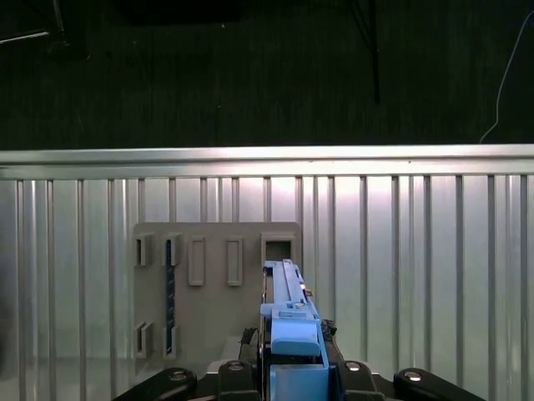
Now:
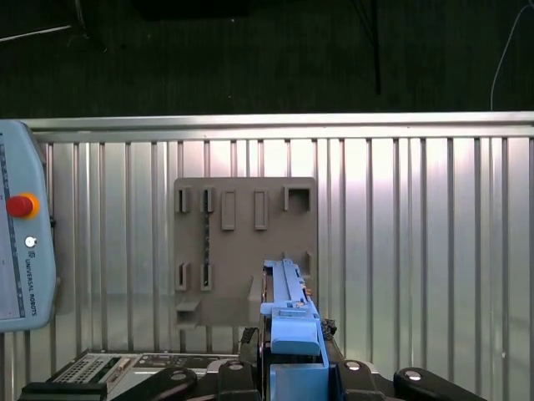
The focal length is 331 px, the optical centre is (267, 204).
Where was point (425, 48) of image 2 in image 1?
[427, 55]
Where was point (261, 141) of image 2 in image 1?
[236, 179]
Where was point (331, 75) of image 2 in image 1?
[327, 84]
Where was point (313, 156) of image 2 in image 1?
[297, 197]
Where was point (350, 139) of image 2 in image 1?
[341, 176]
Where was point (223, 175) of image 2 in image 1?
[191, 219]
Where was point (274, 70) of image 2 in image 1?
[266, 79]
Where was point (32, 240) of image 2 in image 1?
out of view
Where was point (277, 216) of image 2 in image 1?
[253, 270]
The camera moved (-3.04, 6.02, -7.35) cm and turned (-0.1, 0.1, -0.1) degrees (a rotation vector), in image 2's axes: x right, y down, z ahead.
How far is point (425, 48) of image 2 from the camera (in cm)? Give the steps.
Same point in image 1: (427, 55)
Lens distortion: small
Without the rotation = (427, 55) rotated by (0.1, -0.1, 0.1) degrees = (427, 55)
Parallax in y = 55 − 48 = 7 px, too small to triangulate
Depth ≈ 127.9 cm
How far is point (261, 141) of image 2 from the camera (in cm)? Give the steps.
Same point in image 1: (236, 179)
Lens distortion: small
Without the rotation = (236, 179) rotated by (0.1, -0.1, 0.1) degrees = (235, 178)
Parallax in y = 178 − 141 = 37 px
Pixels from centre = 178 − 204 = -26 px
Depth = (focal length × move down − pixels from centre × move ahead) ÷ parallax = (331 × 6.02 − (-26) × (-7.35)) ÷ 37 = (1992.62 − 191.1) ÷ 37 = 1801.52 ÷ 37 = 48.7 cm
